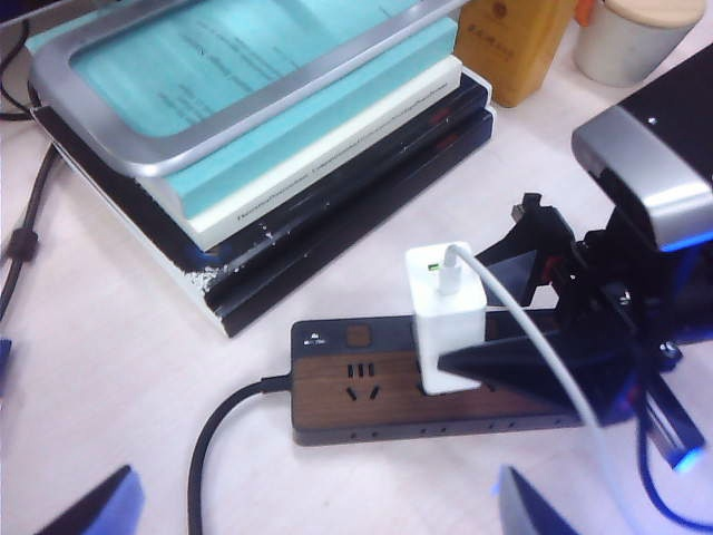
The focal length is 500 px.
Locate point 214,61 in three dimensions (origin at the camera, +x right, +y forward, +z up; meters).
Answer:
(-0.103, 0.346, 0.141)

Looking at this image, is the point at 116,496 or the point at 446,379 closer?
the point at 116,496

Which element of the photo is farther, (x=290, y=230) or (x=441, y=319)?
(x=290, y=230)

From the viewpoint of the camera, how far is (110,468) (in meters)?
0.30

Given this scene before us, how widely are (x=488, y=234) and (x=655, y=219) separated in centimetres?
21.5

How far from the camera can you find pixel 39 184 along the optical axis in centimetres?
39.0

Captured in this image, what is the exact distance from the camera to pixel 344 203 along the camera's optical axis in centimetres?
36.7

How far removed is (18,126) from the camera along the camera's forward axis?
0.44 m

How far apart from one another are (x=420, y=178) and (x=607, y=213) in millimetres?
162

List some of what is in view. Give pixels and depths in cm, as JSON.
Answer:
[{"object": "white charger", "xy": [448, 315], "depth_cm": 22.7}, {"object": "black power strip", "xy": [368, 385], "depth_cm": 30.4}]

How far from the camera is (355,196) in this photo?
374 mm

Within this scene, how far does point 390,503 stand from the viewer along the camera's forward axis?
0.30 metres

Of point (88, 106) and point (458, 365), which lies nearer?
point (458, 365)

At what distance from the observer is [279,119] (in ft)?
1.06

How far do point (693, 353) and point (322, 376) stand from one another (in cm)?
26.6

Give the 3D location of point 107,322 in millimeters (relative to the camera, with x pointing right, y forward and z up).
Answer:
(-177, 348, -37)

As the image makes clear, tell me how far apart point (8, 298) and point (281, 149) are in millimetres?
214

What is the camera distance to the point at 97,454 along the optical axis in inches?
12.01
